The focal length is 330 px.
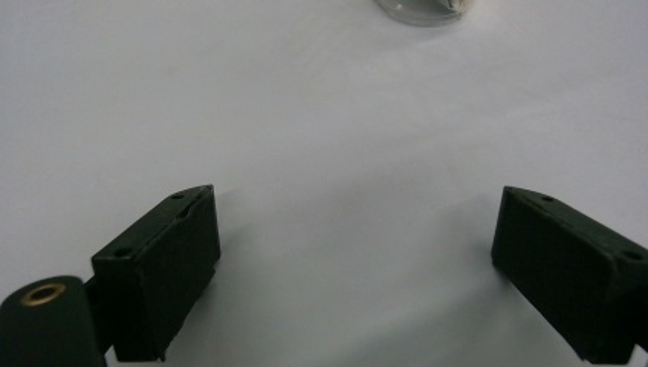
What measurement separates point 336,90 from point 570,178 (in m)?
0.09

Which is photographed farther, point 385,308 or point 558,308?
point 385,308

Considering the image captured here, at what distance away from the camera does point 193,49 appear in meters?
0.15

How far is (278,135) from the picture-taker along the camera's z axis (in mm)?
129

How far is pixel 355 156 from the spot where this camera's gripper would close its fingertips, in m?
0.02

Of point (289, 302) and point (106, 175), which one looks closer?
point (289, 302)

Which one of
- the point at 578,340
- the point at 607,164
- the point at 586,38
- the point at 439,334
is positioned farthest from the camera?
the point at 586,38

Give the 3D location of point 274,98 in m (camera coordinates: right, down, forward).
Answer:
(-0.021, -0.035, 0.138)

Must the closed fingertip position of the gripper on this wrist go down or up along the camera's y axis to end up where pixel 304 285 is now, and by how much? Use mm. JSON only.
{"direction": "down", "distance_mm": 24}

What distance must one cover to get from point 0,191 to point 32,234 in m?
0.03

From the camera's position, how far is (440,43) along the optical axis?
0.15 metres

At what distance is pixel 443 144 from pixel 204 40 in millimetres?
118

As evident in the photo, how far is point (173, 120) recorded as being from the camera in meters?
0.13

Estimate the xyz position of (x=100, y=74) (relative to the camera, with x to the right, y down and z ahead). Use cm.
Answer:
(-10.0, -4.9, 14.6)

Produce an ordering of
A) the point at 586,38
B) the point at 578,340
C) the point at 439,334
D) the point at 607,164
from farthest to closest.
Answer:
the point at 586,38 > the point at 607,164 > the point at 439,334 > the point at 578,340

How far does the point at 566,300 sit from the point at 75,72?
0.19m

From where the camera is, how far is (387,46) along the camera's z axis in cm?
15.2

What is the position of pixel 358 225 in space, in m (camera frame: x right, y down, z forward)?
(0.011, 0.014, 0.112)

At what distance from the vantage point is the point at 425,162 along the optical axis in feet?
0.40

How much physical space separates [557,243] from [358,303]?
5.5 centimetres

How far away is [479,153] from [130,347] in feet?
0.40

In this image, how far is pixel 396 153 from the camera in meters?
0.12

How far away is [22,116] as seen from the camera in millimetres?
135

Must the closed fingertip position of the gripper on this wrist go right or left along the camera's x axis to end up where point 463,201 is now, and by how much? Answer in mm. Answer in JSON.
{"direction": "right", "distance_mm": 39}

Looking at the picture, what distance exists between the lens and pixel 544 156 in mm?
123

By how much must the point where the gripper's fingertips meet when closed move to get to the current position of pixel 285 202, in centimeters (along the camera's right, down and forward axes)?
(-2.3, -0.1, 0.2)

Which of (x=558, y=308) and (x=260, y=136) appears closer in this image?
(x=558, y=308)
